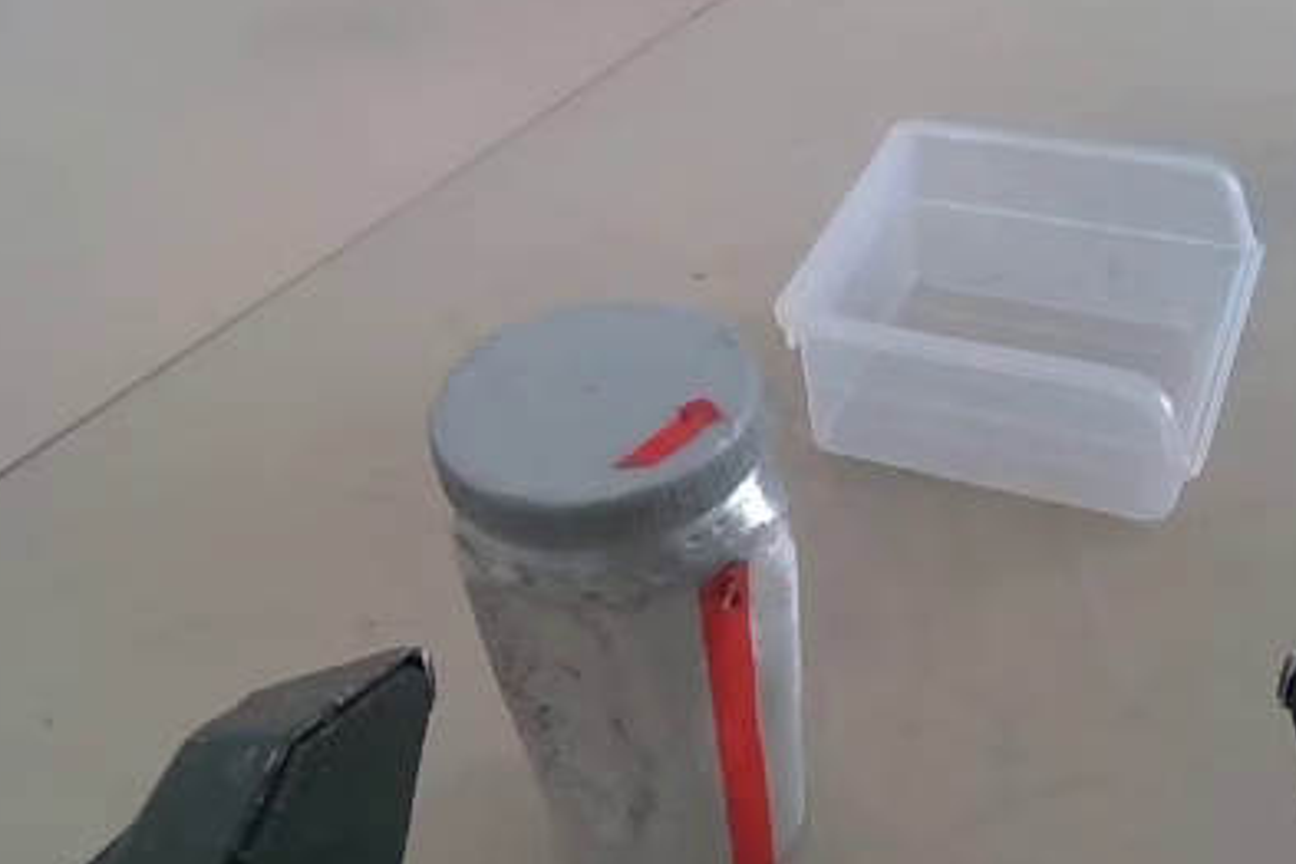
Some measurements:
**3 in: is the grey ribbed lid wider than that? Answer in JSON.**
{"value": false}

